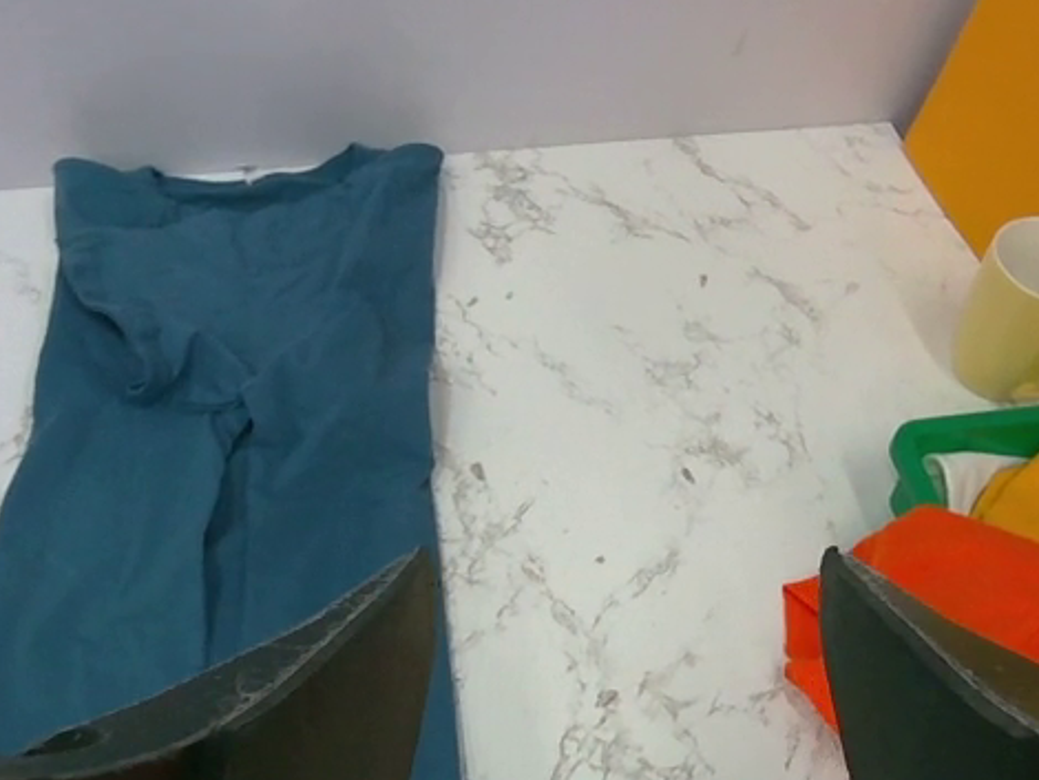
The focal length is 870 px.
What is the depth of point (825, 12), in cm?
67.2
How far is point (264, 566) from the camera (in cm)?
46.9
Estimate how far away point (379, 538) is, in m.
0.486
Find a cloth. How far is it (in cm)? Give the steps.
Position in the image: (226, 469)
Edge pixels: (28, 449), (430, 455)
Apparent size = √((430 - 28)² + (455 - 449)²) = 402 px
Physical size ≈ 23.0 cm
Depth = focal length × physical size / apparent size = 870 × 23.0 / 402 = 49.8 cm
